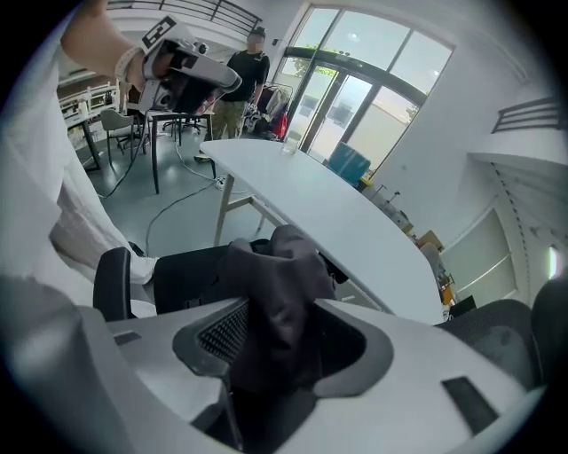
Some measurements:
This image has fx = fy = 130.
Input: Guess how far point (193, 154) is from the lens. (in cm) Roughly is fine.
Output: Its depth is about 161 cm.
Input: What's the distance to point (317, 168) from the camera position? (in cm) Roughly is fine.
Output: Looks like 60 cm.
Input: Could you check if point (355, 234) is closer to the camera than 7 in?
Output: no
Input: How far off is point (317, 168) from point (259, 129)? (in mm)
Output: ~3692 mm
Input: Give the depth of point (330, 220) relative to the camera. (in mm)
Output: 345 mm or so.
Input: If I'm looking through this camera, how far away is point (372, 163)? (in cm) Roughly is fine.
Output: 236 cm, roughly.
